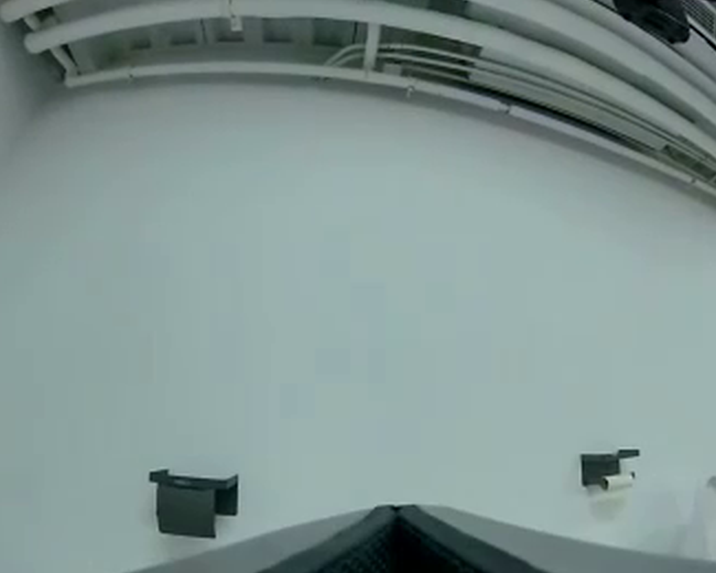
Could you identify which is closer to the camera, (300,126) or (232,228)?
(232,228)

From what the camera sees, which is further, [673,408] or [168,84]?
[168,84]

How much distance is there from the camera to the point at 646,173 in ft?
4.895

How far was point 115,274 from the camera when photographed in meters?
0.896

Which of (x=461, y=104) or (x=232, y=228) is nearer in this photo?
(x=232, y=228)

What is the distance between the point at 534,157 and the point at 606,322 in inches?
31.00

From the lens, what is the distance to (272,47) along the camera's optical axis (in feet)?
4.975

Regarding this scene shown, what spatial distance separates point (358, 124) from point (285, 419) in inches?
43.38

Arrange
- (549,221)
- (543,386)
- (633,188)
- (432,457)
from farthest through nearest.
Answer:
(633,188)
(549,221)
(543,386)
(432,457)

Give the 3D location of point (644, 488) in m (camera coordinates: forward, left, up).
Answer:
(0.751, -0.969, -0.651)

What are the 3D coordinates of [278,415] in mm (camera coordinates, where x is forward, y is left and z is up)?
(779, 203, -316)

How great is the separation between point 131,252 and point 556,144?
1.796 meters

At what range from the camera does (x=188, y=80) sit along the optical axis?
133.3cm

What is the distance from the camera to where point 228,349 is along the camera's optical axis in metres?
0.839

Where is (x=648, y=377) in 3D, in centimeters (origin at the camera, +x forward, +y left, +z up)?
(93.5, -107.7, -30.3)

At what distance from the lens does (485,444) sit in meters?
0.792

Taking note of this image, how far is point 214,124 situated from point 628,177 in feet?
6.425

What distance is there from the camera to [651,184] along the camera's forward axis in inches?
57.20

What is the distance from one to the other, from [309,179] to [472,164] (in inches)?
24.95

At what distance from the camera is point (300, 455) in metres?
0.742

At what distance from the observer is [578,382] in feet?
2.959

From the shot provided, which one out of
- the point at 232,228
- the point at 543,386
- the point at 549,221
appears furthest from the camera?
the point at 549,221

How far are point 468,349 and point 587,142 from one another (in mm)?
1427
